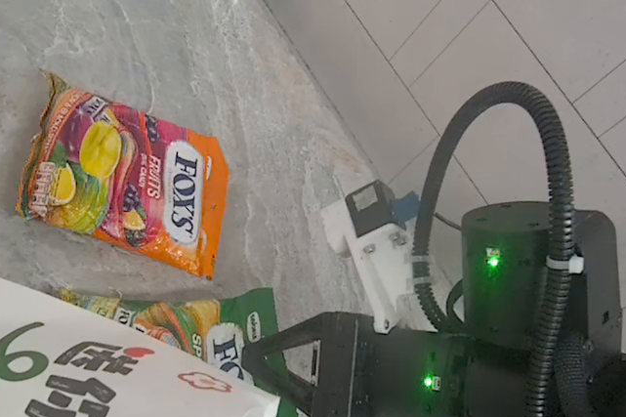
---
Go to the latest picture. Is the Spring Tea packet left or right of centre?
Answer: left
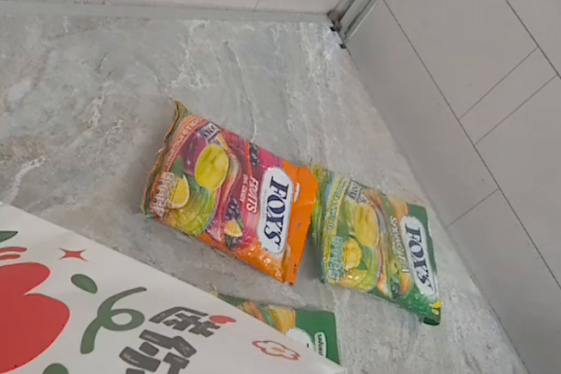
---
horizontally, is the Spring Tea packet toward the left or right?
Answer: right
